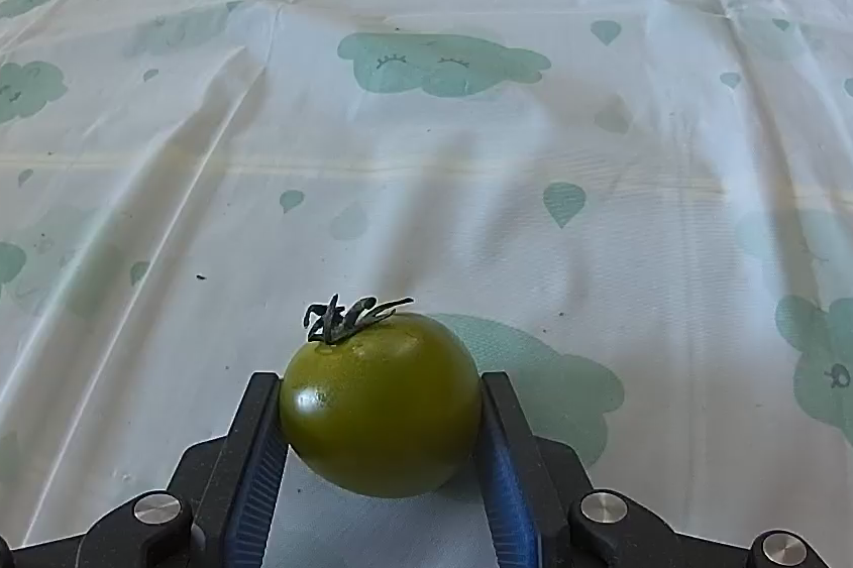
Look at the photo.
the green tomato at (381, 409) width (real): 4 cm
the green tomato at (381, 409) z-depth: 10 cm
